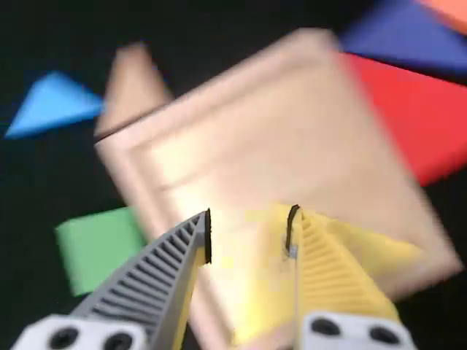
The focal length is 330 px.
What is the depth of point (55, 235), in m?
0.163
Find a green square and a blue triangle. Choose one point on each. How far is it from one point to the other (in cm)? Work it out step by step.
Green square: pixel (98, 242), depth ≈ 15.3 cm
Blue triangle: pixel (55, 102), depth ≈ 16.4 cm
Difference across the image ≈ 7.1 cm
Depth difference = 16.4 - 15.3 = 1.1 cm
Distance = √(difference across the image² + depth difference²) = √(7.1² + 1.1²) = 7.2 cm
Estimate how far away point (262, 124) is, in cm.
16.0
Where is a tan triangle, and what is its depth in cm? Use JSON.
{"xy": [135, 90], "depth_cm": 16.2}
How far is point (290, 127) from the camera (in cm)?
15.9
